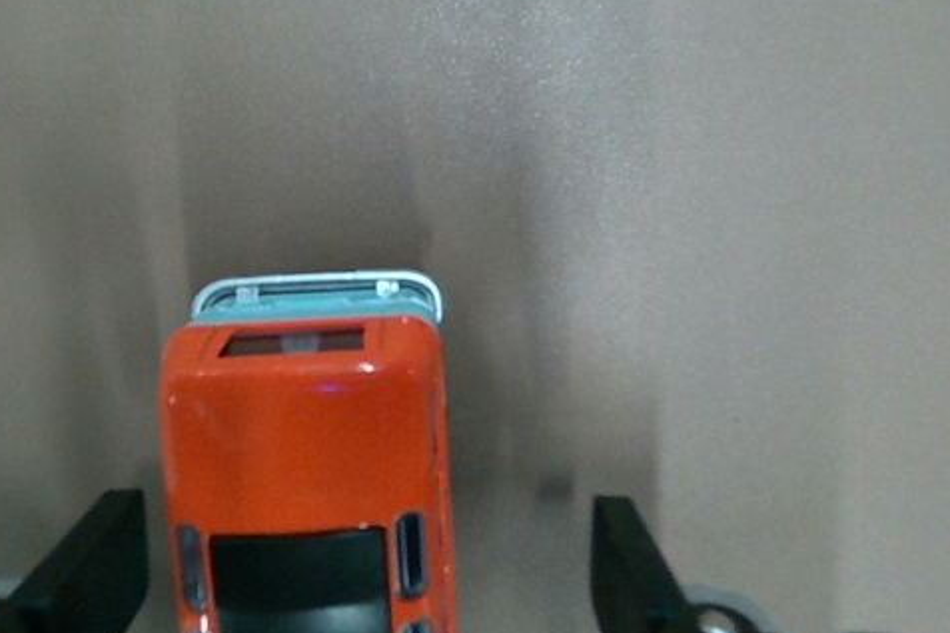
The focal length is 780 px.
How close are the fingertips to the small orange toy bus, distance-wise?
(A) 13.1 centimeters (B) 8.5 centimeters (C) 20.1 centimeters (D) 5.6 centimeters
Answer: D
